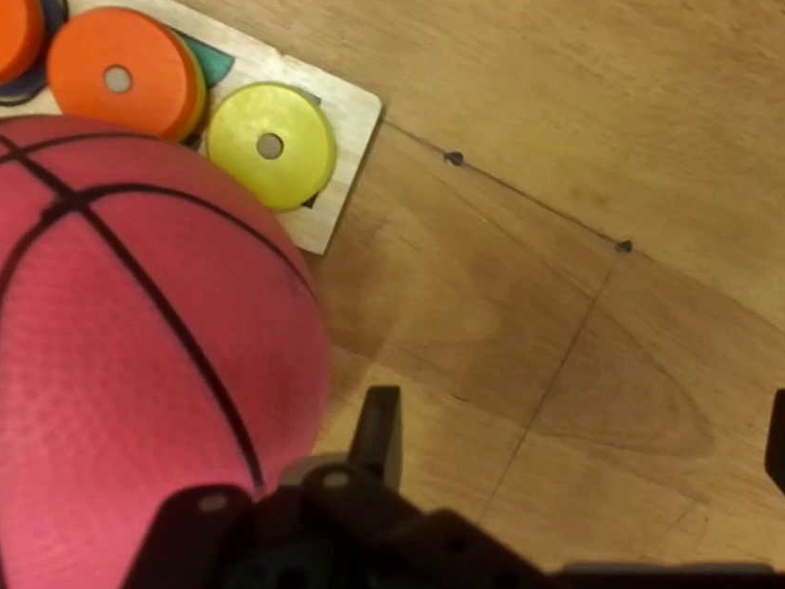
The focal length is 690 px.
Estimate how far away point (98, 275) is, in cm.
12.5
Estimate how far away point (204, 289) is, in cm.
13.8
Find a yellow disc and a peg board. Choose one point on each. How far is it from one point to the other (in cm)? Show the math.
Yellow disc: pixel (272, 144), depth ~ 20.1 cm
Peg board: pixel (352, 106), depth ~ 21.2 cm
Difference across the image ~ 2.6 cm
Depth difference = 21.2 - 20.1 = 1.1 cm
Total distance = sqrt(difference across the image**2 + depth difference**2) = sqrt(2.6**2 + 1.1**2) = 2.8 cm
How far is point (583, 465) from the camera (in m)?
0.26
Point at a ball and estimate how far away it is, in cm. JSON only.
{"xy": [92, 344], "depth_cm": 12.2}
